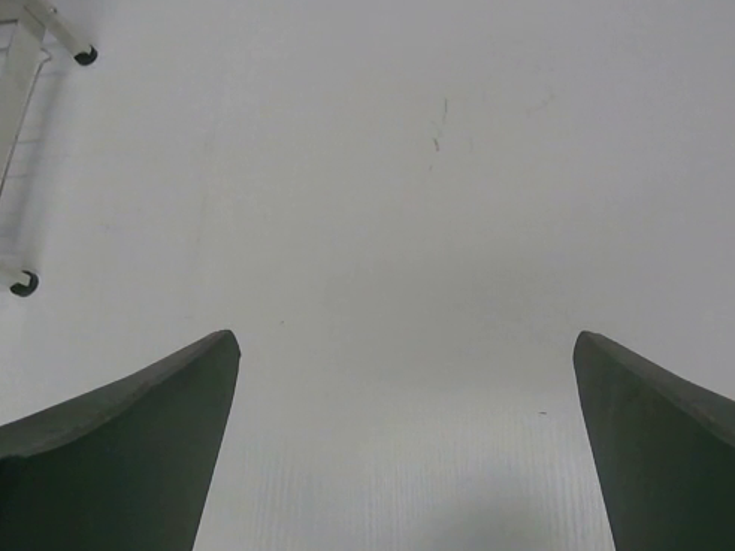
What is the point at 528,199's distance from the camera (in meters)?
0.469

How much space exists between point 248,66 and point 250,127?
2.96 inches

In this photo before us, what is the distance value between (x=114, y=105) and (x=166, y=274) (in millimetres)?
210

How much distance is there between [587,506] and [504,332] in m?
0.132

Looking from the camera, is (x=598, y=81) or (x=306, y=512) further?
(x=598, y=81)

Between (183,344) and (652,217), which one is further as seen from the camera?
(183,344)

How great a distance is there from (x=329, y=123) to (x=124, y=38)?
0.272m

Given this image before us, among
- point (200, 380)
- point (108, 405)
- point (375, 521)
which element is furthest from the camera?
point (375, 521)

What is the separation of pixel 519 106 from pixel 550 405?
26.1 centimetres

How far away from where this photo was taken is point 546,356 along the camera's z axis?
1.373ft

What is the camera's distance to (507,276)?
448 millimetres

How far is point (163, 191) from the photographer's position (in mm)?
550

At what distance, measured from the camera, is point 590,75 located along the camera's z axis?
1.649 feet

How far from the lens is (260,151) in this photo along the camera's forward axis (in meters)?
0.545

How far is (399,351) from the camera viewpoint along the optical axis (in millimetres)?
444

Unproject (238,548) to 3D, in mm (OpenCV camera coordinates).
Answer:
(-92, 195, 417)

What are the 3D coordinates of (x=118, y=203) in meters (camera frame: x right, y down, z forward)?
(-0.231, -0.067, 0.557)

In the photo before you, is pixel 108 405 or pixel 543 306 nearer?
pixel 108 405

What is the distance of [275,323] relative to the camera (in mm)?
476

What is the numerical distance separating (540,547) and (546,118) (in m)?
0.340

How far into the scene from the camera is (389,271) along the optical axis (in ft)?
1.546

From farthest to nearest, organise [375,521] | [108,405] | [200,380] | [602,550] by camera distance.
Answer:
1. [375,521]
2. [602,550]
3. [200,380]
4. [108,405]

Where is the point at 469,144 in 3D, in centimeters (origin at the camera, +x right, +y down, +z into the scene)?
(8.9, -11.4, 50.1)
